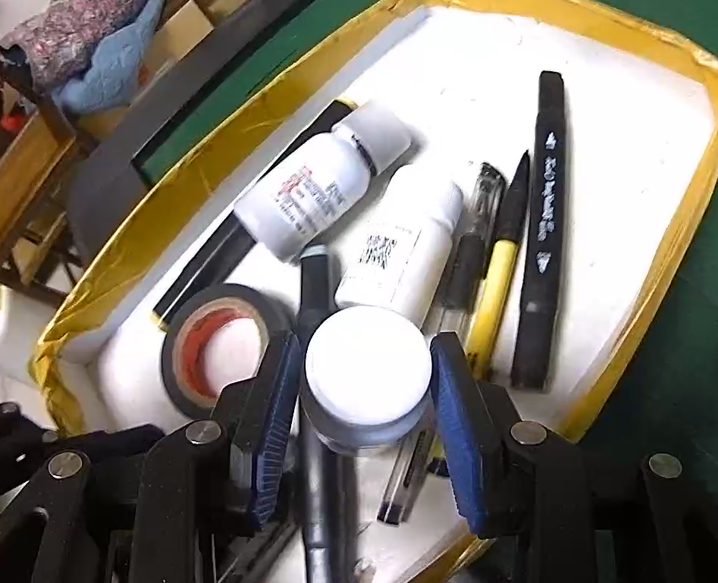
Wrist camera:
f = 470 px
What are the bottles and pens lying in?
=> They are in a shallow white box with yellow tape along its edges.
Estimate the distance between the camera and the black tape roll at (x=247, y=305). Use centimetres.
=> Roughly 17.1 centimetres.
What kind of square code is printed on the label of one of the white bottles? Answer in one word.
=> QR
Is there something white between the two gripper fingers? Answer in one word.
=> Yes
